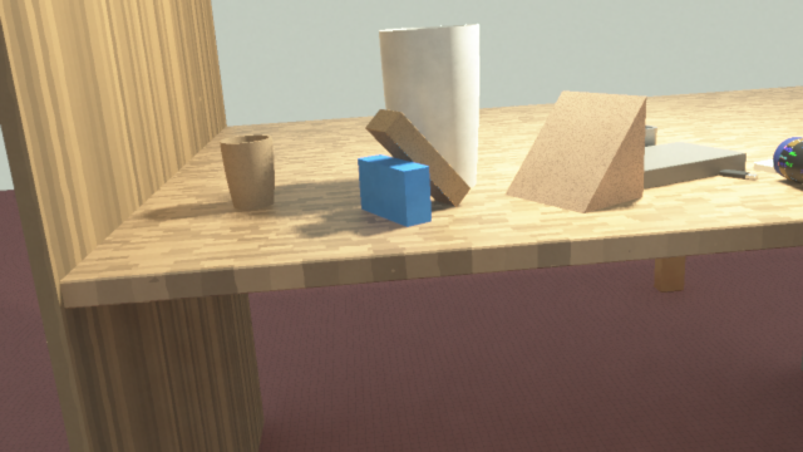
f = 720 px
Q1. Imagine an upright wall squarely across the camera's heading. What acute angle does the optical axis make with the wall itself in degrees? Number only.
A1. 74

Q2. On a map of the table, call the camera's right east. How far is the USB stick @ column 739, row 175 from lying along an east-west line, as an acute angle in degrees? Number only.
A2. 49

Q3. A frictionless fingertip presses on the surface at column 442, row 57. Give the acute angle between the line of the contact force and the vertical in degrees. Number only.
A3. 89

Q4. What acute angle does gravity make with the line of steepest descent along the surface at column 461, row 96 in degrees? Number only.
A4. 2

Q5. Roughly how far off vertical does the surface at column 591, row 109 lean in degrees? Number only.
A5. 41

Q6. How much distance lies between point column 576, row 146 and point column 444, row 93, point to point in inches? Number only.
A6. 7

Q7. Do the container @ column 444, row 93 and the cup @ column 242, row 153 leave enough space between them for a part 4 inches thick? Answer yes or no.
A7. Yes.

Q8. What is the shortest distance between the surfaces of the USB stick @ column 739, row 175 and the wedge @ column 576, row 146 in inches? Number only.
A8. 6

